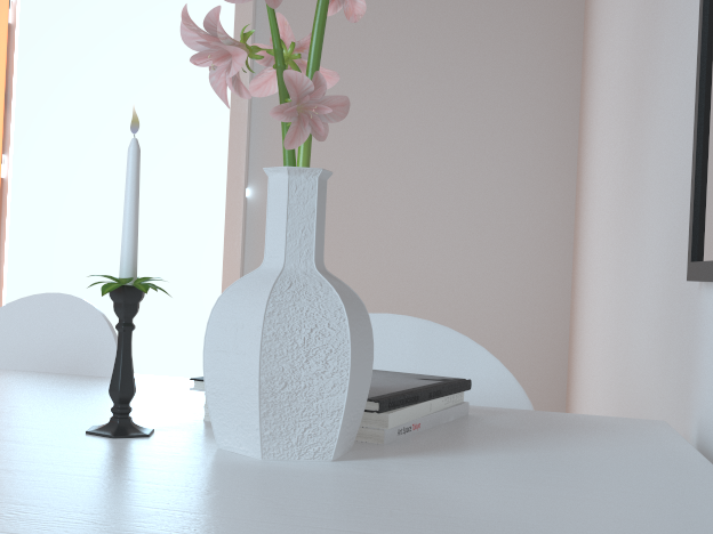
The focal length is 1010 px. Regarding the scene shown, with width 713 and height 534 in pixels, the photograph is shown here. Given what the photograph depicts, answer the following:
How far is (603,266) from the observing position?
2332 millimetres

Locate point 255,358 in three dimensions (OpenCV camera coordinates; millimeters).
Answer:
(-80, 73, 800)

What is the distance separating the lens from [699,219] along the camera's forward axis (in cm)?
115

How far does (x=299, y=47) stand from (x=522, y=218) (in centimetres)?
263

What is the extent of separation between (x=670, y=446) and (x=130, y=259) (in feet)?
1.80

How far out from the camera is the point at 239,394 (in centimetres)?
82

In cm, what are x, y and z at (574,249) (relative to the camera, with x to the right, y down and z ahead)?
(70, -6, 337)

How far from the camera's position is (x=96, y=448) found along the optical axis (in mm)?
813

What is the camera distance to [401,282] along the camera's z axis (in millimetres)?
3496

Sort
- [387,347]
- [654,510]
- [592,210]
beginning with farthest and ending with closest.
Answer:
[592,210], [387,347], [654,510]

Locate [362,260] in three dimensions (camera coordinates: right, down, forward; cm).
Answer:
(2, -2, 352)

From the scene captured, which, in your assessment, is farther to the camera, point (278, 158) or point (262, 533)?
point (278, 158)

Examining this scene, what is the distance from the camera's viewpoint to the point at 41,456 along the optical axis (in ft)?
2.51

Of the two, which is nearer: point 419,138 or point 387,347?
point 387,347

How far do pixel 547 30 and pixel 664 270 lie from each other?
2.14 metres

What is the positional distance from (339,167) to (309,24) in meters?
0.52

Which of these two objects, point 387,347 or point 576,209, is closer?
point 387,347

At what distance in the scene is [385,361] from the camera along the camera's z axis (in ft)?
4.47

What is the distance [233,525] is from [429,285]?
2898 millimetres

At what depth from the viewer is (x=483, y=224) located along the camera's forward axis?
3459 millimetres

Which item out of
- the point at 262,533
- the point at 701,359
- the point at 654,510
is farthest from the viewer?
the point at 701,359

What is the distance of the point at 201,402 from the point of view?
1123 millimetres

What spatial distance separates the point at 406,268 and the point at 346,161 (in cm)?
43
